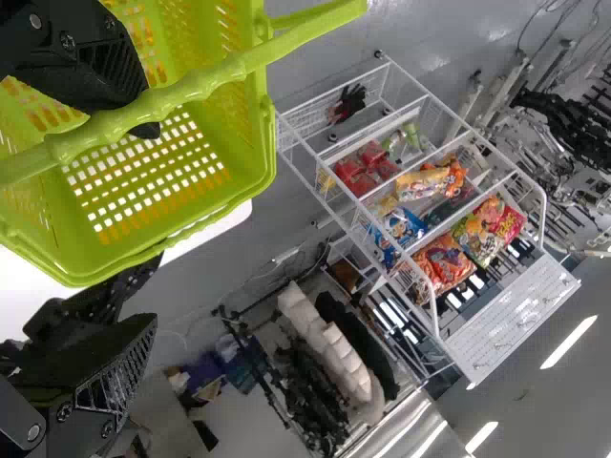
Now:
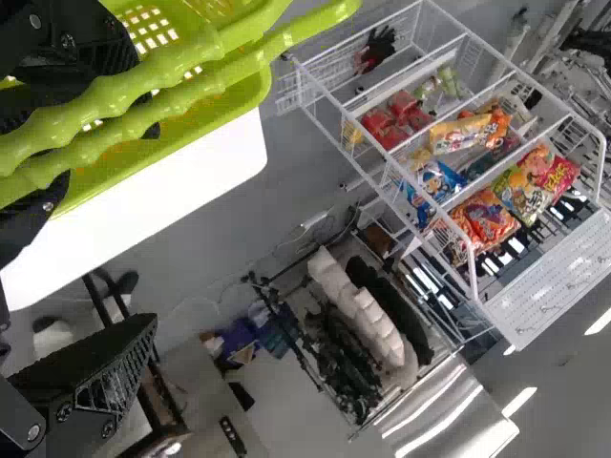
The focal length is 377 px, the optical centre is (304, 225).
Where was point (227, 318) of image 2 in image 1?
[194, 352]
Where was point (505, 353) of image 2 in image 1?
[468, 388]
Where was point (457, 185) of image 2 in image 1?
[420, 230]
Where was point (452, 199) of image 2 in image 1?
[416, 244]
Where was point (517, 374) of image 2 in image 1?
[479, 409]
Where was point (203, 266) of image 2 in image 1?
[174, 300]
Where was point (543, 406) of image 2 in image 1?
[503, 440]
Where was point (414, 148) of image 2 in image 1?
[382, 195]
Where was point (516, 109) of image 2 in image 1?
[474, 156]
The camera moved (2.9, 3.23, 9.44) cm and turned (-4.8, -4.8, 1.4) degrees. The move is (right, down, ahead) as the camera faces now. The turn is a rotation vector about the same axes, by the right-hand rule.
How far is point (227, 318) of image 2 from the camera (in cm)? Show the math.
Match in image 1: (194, 352)
Lens distortion: small
Corrected for the turn = (194, 352) rotated by (4.8, 4.8, -1.4) degrees = (232, 318)
Disparity in x = 232 − 227 = 5 px, too small to triangulate
Estimated depth ≈ 374.2 cm
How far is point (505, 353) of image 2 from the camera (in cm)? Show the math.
Match in image 1: (468, 388)
Lens distortion: small
Corrected for the turn = (468, 388) rotated by (4.8, 4.8, -1.4) degrees = (505, 353)
Disparity in x = 505 − 505 = 0 px, too small to triangulate
Estimated depth ≈ 693.9 cm
